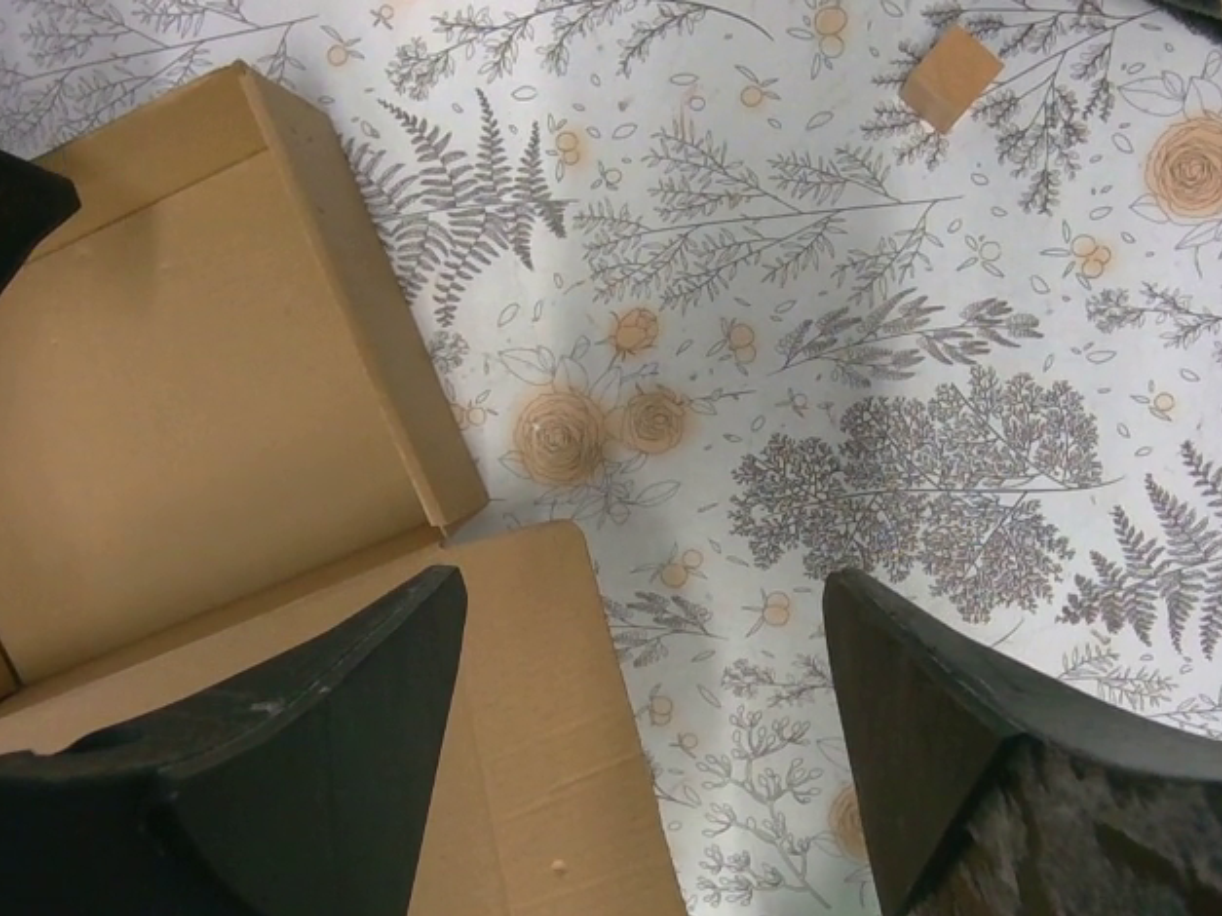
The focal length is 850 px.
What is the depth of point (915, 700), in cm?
9.8
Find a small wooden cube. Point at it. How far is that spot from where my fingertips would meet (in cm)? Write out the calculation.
Where the fingertips would meet: pixel (642, 581), depth ≈ 14.9 cm
Small wooden cube: pixel (957, 69), depth ≈ 31.1 cm
Forward = object depth − fingertip depth = 31.1 − 14.9 = 16.2 cm
Right of the fingertips ≈ 11.6 cm
Down from the fingertips ≈ -17.0 cm
Distance = √(forward² + right² + down²) = √(16.2² + 11.6² + (-17.0)²) = 26.2 cm
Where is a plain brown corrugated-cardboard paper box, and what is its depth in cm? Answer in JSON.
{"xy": [137, 476], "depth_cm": 38.8}
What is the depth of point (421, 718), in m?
0.12
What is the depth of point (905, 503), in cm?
35.8
